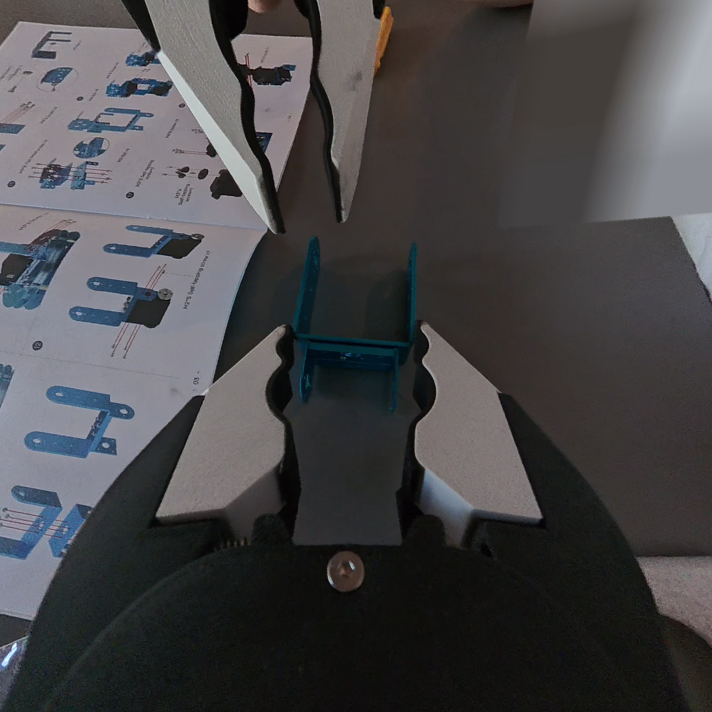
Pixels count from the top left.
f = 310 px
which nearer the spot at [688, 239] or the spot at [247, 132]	the spot at [247, 132]
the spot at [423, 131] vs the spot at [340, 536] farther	the spot at [423, 131]
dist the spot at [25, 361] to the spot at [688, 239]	36.9 centimetres
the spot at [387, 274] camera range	18.2 centimetres
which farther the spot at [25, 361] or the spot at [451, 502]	the spot at [25, 361]
